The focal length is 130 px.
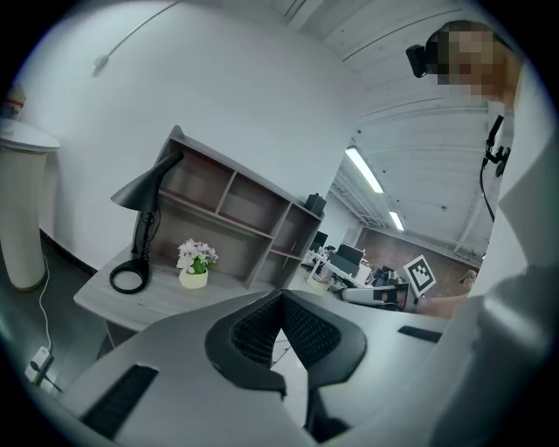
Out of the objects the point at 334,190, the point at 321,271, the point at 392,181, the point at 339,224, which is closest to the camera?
the point at 392,181

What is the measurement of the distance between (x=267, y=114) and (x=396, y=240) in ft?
17.071

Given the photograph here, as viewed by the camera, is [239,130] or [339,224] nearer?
[239,130]

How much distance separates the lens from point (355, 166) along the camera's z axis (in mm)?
2349

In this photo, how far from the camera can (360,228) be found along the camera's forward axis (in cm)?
485.7

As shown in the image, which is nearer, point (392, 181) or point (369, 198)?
point (392, 181)

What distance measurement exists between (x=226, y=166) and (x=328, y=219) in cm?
402.9

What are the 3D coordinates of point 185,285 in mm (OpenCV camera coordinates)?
(-404, 261, 466)

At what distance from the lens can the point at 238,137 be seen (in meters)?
0.602

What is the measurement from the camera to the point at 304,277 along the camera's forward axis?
3.364 meters

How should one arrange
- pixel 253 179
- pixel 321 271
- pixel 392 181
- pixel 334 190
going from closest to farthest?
1. pixel 253 179
2. pixel 392 181
3. pixel 321 271
4. pixel 334 190

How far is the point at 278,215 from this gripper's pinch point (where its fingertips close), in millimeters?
623

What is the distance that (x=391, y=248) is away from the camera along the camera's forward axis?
12.108 ft

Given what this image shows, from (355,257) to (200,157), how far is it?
2835 millimetres

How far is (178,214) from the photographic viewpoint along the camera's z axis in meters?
0.559

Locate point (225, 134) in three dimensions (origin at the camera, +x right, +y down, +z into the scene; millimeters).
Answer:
(-276, -460, 572)

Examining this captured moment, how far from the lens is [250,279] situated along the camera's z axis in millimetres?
714

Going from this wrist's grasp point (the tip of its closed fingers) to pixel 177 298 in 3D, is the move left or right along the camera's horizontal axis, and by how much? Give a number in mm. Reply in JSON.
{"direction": "left", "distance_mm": 403}

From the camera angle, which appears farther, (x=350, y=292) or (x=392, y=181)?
(x=392, y=181)

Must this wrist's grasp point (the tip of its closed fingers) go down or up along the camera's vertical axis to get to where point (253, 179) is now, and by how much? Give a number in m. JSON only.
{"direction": "up", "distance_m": 0.254}

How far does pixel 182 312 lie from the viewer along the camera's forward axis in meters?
0.353

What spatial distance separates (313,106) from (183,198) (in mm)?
987

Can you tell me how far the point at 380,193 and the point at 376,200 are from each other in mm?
568

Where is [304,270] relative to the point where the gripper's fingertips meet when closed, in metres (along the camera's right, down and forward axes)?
(0.748, 1.355, 3.779)

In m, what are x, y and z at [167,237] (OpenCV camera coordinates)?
(-0.580, 0.065, 0.558)

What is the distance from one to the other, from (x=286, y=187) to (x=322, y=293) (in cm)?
294.7

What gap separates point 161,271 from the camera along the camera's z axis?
459 millimetres
